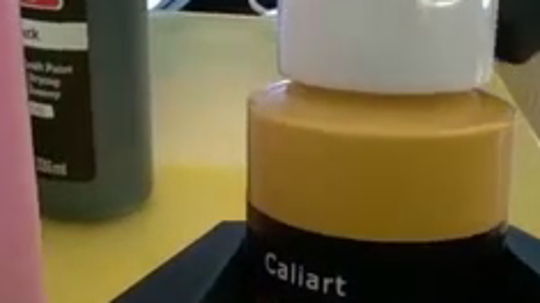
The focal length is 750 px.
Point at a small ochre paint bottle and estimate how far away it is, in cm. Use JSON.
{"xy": [382, 129], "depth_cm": 8.0}
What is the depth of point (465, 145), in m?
0.08
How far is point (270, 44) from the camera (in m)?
0.49
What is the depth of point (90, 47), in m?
0.25
